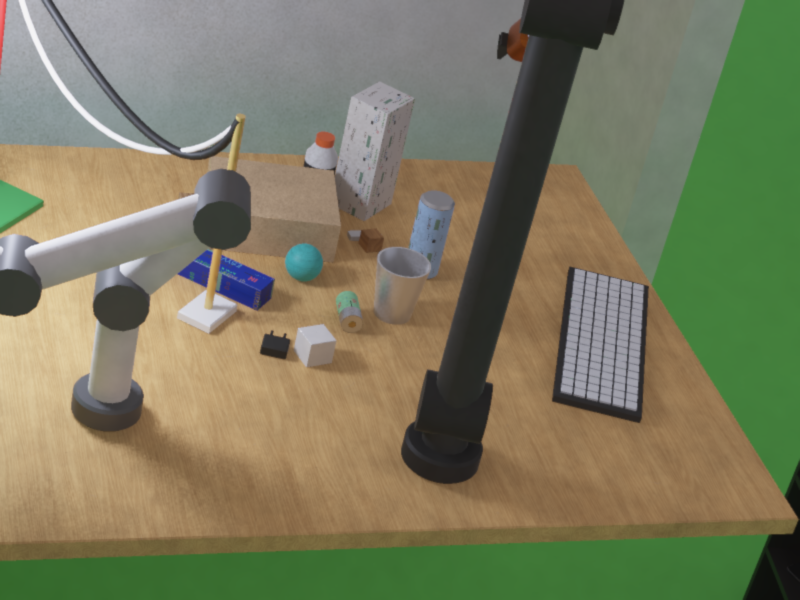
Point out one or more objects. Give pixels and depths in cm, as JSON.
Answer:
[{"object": "plug", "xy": [275, 345], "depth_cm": 262.6}, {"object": "box", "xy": [288, 208], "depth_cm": 283.5}]

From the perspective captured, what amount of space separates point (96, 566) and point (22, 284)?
144.9cm

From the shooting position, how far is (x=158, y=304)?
268.1 cm

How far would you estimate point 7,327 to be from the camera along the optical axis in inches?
101.02

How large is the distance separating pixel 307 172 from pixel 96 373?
658mm

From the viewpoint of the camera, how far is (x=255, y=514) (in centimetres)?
234.9

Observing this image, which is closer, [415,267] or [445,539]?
[445,539]

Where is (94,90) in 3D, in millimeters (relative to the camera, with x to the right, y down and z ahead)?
(-507, -348, 3100)

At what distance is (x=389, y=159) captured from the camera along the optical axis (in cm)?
295.3

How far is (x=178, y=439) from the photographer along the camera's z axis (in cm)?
244.0

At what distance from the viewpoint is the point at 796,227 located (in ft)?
17.214

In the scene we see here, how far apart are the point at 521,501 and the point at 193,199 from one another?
60.1 centimetres

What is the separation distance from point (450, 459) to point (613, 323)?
49.6 centimetres

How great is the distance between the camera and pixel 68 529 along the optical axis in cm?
225.9

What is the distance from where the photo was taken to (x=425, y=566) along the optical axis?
12.360 feet

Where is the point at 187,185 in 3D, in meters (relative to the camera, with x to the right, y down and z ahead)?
(-0.337, -0.182, 2.964)

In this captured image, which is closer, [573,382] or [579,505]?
[579,505]

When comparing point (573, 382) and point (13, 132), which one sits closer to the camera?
point (573, 382)
